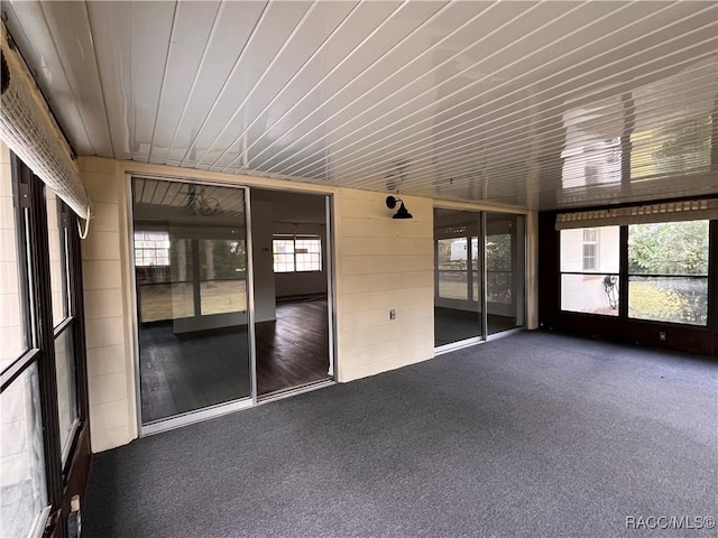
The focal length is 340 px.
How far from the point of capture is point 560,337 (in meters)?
5.79

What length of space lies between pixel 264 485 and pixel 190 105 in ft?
7.60

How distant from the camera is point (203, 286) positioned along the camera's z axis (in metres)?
3.32

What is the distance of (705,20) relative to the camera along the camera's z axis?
3.95 feet

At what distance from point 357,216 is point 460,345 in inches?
105

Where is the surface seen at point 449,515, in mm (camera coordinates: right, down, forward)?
(509, 1388, 1917)

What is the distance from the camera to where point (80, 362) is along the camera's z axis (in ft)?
8.17

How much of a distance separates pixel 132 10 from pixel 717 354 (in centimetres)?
682

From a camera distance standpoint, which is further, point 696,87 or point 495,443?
point 495,443

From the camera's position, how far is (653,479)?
218 cm

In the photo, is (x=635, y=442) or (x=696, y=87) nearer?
(x=696, y=87)

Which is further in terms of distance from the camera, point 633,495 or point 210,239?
point 210,239

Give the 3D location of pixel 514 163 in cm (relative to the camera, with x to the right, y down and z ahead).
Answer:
(140, -96, 307)

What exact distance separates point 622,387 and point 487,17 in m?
4.05

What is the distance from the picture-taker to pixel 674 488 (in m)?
2.10

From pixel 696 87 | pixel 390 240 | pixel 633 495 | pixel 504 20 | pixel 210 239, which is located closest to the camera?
pixel 504 20

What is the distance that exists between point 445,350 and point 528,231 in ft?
9.78

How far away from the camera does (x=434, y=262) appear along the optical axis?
4969mm

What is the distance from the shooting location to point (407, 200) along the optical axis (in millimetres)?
4551

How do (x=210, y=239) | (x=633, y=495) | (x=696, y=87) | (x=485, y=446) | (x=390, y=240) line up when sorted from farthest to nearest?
(x=390, y=240) > (x=210, y=239) > (x=485, y=446) > (x=633, y=495) > (x=696, y=87)

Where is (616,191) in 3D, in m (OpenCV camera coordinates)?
(3.35, -1.01, 4.42)

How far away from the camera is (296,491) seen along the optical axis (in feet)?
7.02

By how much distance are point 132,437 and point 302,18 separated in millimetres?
3239
